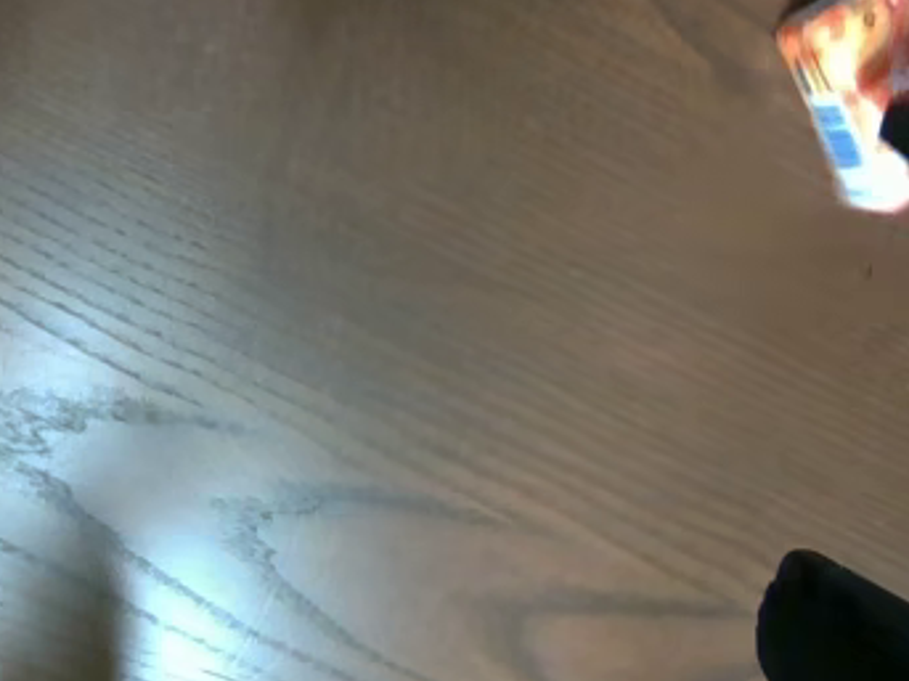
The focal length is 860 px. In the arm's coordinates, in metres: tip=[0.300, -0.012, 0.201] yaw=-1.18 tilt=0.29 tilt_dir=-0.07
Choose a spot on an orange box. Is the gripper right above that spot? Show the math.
Orange box: pixel (886, 43)
Where the gripper would land: (266, 275)
Error right in the picture ≈ 0.200 m
Error up in the picture ≈ 0.079 m
Picture right, in the arm's axes = (cos(yaw), sin(yaw)) = (cos(-1.18), sin(-1.18)) = (0.381, -0.925)
Picture up, in the arm's axes = (-sin(yaw), cos(yaw)) = (0.925, 0.381)
Move = error right × picture right + error up × picture up = 0.200 × (0.381, -0.925) + 0.079 × (0.925, 0.381) = (0.149, -0.155) m
New position = tip + move = (0.300, -0.012) + (0.149, -0.155) = (0.449, -0.167) m
Length of the move = √(0.149² + (-0.155)²) = 0.215 m
Lined up (within 0.02 m)? 0.215 ≥ 0.02, so no
